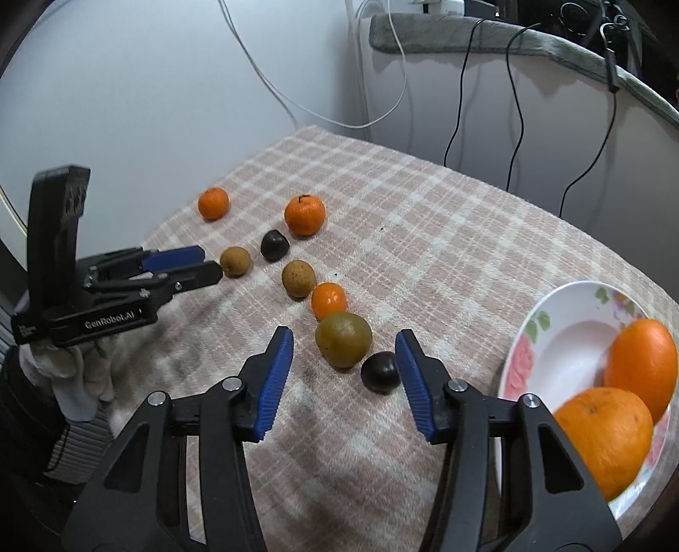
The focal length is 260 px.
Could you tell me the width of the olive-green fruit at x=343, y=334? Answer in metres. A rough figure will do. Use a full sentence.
The width across the olive-green fruit at x=343, y=334 works out to 0.03 m.
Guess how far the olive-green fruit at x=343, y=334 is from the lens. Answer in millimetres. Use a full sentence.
The estimated depth of the olive-green fruit at x=343, y=334 from the camera is 142 mm.
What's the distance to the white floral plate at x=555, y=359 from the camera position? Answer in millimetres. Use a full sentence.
The z-distance from the camera to the white floral plate at x=555, y=359 is 119 mm.
